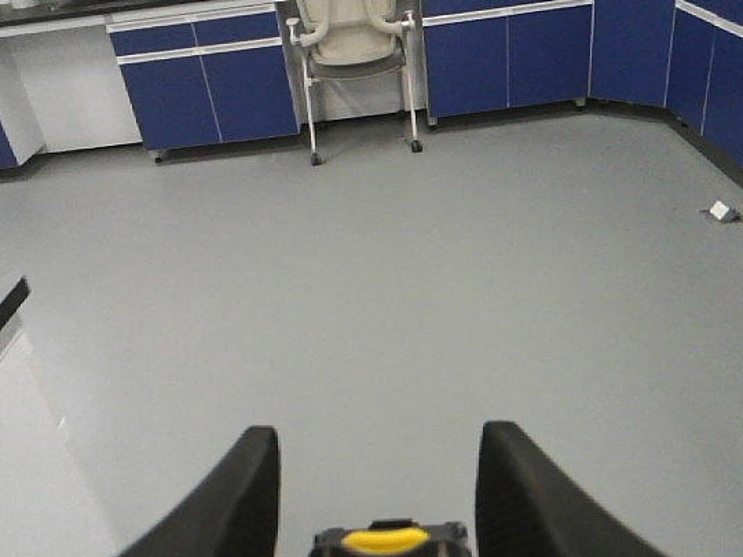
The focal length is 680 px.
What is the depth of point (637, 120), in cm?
317.6
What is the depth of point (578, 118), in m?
3.29
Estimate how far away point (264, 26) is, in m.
3.12
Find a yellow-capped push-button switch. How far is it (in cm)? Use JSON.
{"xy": [368, 542], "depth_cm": 12.8}
